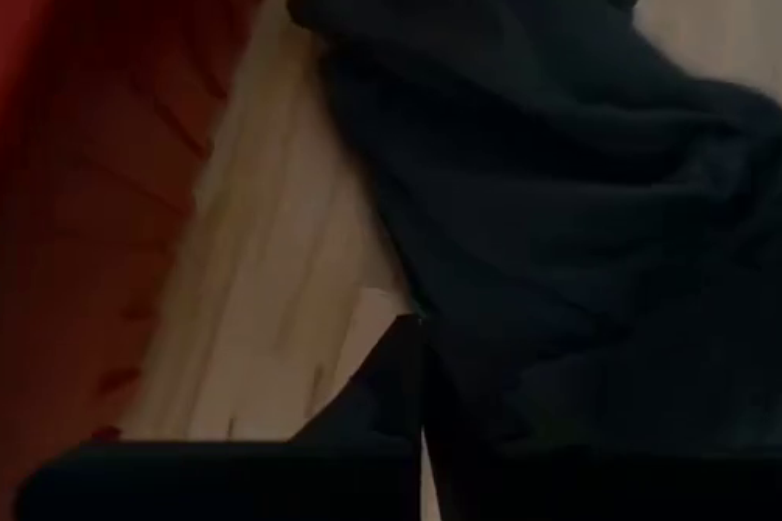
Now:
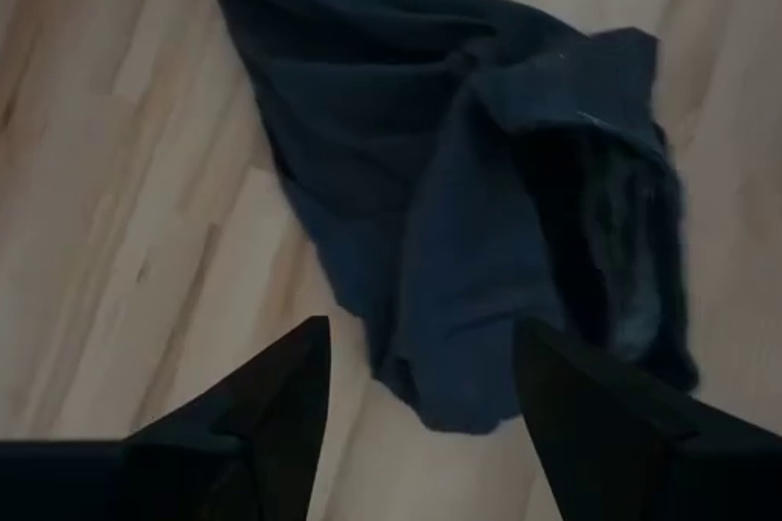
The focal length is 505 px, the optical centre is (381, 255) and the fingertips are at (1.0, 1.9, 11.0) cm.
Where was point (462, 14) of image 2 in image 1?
[689, 109]
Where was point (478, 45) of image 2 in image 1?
[726, 150]
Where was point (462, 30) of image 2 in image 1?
[692, 128]
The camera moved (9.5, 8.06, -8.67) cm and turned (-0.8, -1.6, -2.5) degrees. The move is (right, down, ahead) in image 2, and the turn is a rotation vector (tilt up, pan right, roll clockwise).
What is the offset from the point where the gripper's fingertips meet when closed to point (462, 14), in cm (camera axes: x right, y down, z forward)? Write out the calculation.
Same point in image 1: (689, 109)
Lens distortion: small
Corrected for the turn = (689, 109) rotated by (0.8, 1.6, 2.5) degrees = (716, 113)
Shift in x = 716 - 462 = 254 px
Pixels from centre = 716 - 381 = 335 px
Depth = (focal length * move right - pixels from centre * move ahead) / shift = (505 * 9.5 - 335 * (-8.67)) / 254 = (4797.5 - (-2904.45)) / 254 = 7701.95 / 254 = 30.3 cm
Right of the camera = (x - centre x) * depth / focal length = (462 - 381) * 30.3 / 505 = 4.9 cm
Down from the camera = (y - centre y) * depth / focal length = (14 - 255) * 30.3 / 505 = -14.5 cm
Offset = (right, down, depth) - fingertips = (4.9, -14.5, 30.3) - (1.0, 1.9, 11.0) = (3.9, -16.4, 19.3) cm
Between the fingers? no
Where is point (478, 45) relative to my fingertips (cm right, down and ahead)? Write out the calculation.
Same point in image 1: (726, 150)
Lens distortion: small
Corrected for the turn = (726, 150) rotated by (0.8, 1.6, 2.5) degrees = (753, 156)
Shift in x = 753 - 478 = 275 px
Pixels from centre = 753 - 381 = 372 px
Depth = (focal length * move right - pixels from centre * move ahead) / shift = (505 * 9.5 - 372 * (-8.67)) / 275 = (4797.5 - (-3225.24)) / 275 = 8022.74 / 275 = 29.2 cm
Right of the camera = (x - centre x) * depth / focal length = (478 - 381) * 29.2 / 505 = 5.6 cm
Down from the camera = (y - centre y) * depth / focal length = (45 - 255) * 29.2 / 505 = -12.1 cm
Offset = (right, down, depth) - fingertips = (5.6, -12.1, 29.2) - (1.0, 1.9, 11.0) = (4.6, -14.0, 18.2) cm
Between the fingers? no
